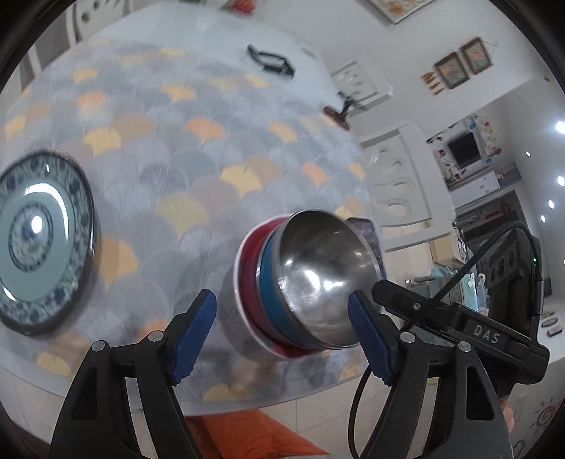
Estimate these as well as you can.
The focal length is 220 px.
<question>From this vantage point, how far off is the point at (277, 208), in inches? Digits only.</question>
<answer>11.2</answer>
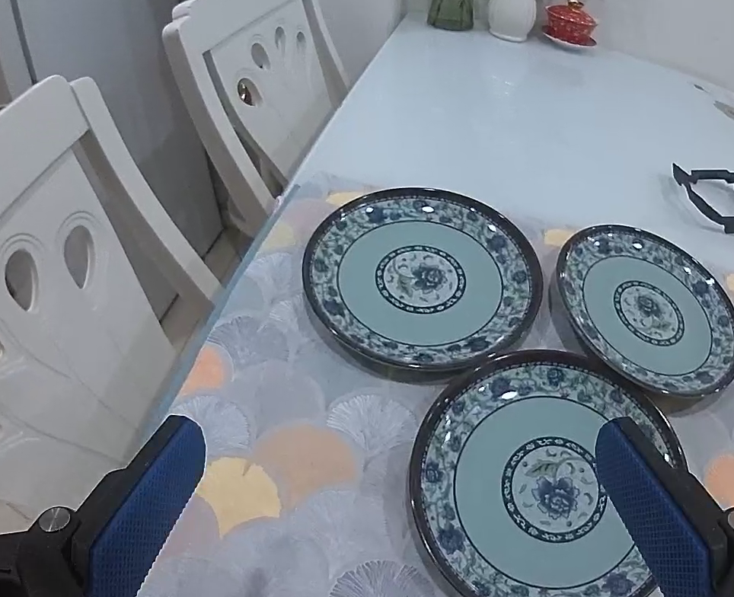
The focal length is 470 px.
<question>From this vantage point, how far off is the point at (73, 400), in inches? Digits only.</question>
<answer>12.8</answer>
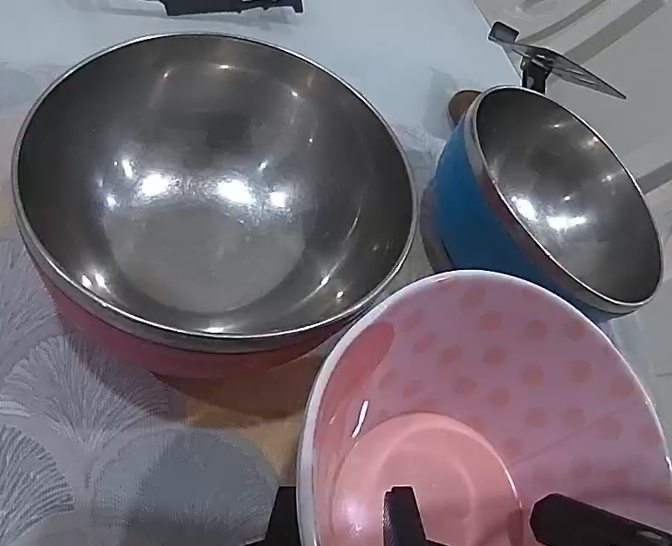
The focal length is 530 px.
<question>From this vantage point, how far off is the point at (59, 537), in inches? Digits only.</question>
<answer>5.0</answer>
